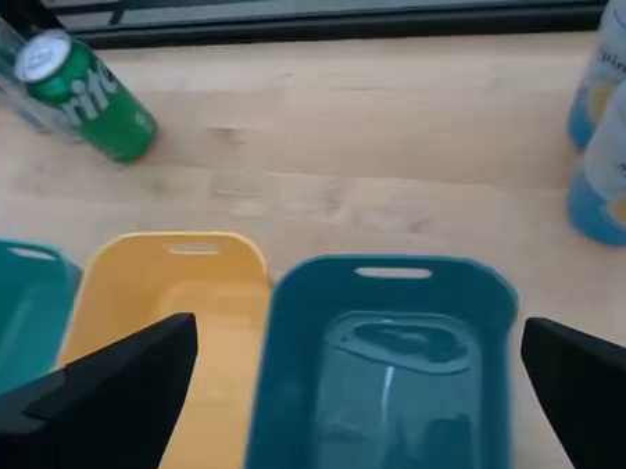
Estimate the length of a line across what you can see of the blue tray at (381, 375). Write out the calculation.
Real size ≈ 14.7 cm
Opposite edges: (260, 377), (508, 377)
Size in pixels = 508 − 260 = 248 px
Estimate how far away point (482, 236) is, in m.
0.342
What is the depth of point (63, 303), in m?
0.422
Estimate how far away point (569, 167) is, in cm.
34.4
